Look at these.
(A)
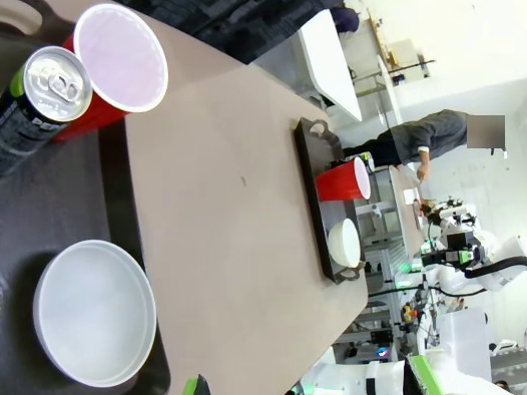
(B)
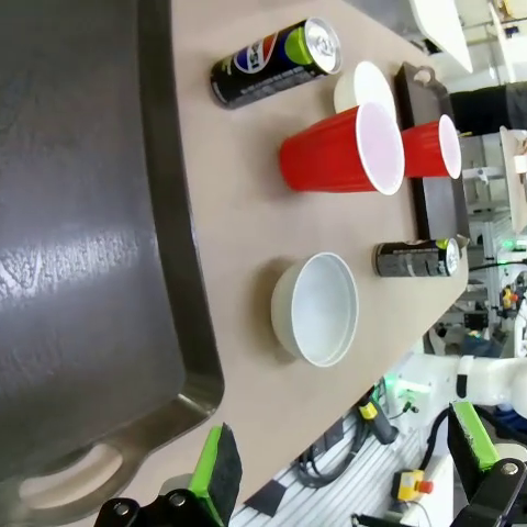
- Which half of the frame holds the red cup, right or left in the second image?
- right
